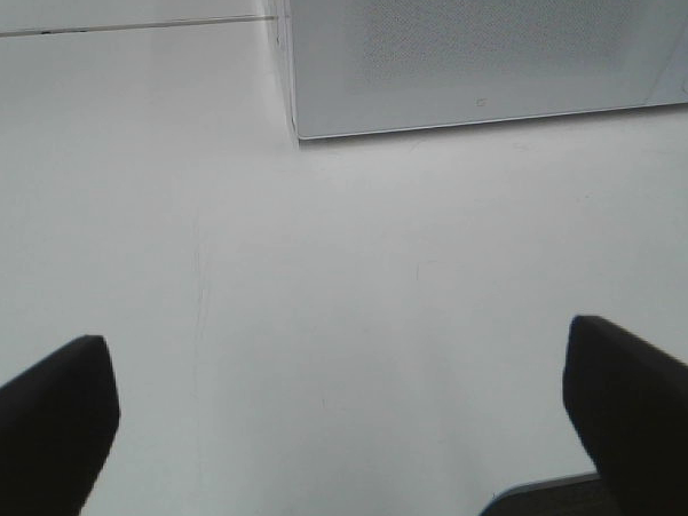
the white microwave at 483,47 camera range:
47.0 centimetres
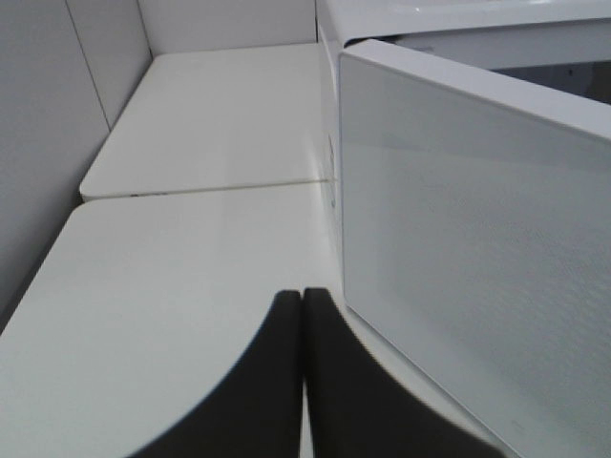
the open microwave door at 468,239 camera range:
28.1 centimetres
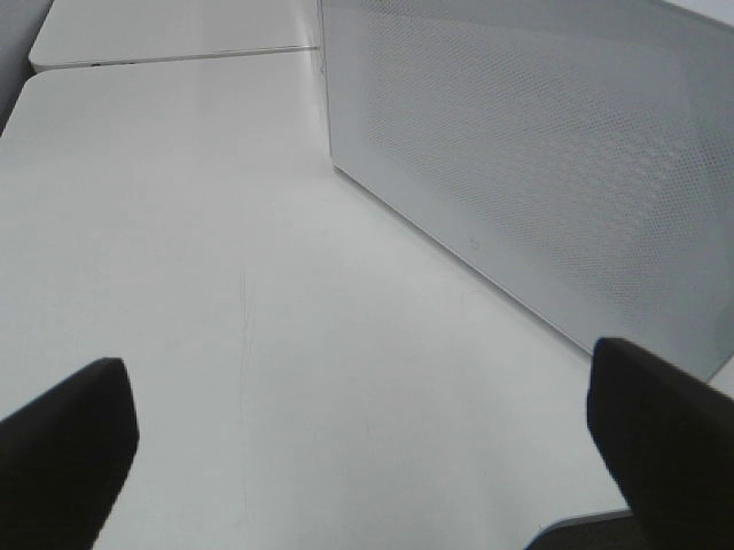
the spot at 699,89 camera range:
24.3 centimetres
